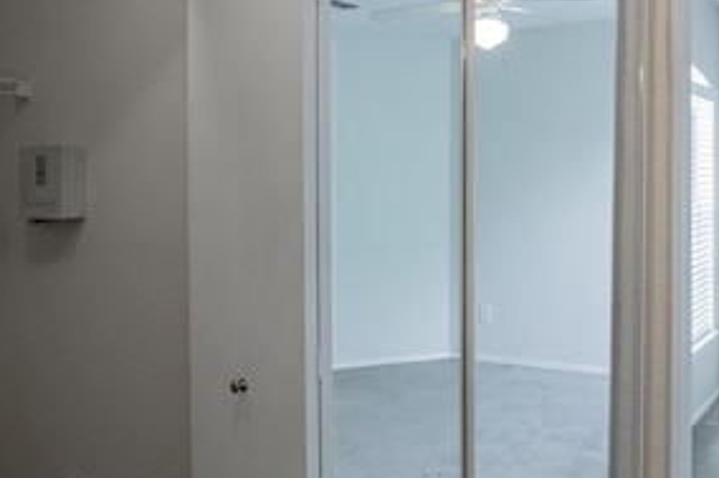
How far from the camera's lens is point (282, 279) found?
751 mm

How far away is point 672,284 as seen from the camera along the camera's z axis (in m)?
1.46

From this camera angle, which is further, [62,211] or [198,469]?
[198,469]

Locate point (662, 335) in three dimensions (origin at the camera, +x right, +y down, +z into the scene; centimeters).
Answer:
(65, 21, 147)

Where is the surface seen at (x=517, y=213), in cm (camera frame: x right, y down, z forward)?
(25, -4, 113)

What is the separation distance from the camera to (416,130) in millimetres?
914

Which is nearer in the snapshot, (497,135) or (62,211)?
(62,211)

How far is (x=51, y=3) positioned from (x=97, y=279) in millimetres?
207

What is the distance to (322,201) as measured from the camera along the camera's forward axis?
779mm

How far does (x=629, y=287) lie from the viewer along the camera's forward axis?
1484mm

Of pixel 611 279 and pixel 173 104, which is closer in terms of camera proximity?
pixel 173 104

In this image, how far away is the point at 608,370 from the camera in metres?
1.46

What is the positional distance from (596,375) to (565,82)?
1.95ft

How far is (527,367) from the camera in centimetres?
119

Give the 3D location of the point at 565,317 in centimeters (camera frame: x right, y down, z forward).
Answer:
(39, 15, 132)

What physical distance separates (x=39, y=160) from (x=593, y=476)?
1313 mm

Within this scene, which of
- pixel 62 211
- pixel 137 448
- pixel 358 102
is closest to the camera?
pixel 62 211

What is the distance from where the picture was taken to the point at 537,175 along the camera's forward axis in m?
1.20

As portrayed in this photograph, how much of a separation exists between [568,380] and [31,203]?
3.51 ft

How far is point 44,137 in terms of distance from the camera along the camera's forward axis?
544 millimetres

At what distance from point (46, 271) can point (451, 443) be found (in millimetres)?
618

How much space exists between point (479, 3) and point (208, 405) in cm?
64

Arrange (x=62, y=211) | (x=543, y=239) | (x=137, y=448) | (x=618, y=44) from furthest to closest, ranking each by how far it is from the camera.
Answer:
(x=618, y=44), (x=543, y=239), (x=137, y=448), (x=62, y=211)
